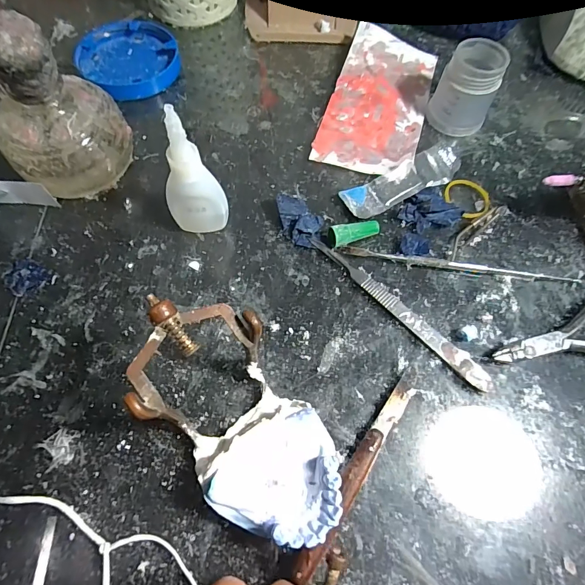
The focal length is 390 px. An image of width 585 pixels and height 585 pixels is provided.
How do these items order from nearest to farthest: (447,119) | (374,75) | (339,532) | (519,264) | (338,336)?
(339,532)
(338,336)
(519,264)
(447,119)
(374,75)

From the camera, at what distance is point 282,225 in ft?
0.856

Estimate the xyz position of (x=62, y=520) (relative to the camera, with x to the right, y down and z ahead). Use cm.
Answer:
(-11.0, 11.0, 18.8)

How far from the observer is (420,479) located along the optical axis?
200 millimetres

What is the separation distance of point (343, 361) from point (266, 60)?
27.0cm

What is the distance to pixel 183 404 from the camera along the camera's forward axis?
0.213m

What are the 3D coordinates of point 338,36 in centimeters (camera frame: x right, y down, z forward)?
(4.1, -22.4, 34.1)

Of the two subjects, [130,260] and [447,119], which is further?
[447,119]

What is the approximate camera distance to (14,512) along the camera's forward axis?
0.188 metres

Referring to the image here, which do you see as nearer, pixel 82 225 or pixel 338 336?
pixel 338 336

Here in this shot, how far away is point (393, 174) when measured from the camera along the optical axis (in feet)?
0.913

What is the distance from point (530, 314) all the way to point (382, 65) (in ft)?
0.770

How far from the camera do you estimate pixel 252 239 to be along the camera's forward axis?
0.850 feet

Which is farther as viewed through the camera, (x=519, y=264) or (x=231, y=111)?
(x=231, y=111)

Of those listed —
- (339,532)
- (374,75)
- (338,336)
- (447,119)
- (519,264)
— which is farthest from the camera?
(374,75)

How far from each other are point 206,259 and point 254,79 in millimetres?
175

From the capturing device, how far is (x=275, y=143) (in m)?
0.297

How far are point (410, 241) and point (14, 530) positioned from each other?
10.45 inches

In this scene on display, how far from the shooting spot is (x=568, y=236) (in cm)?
26.6

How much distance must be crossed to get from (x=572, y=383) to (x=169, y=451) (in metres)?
0.227

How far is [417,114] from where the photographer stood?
0.309 meters

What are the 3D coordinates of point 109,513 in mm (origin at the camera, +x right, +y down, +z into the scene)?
(-89, 108, 190)

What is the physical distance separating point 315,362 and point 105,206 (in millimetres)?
177
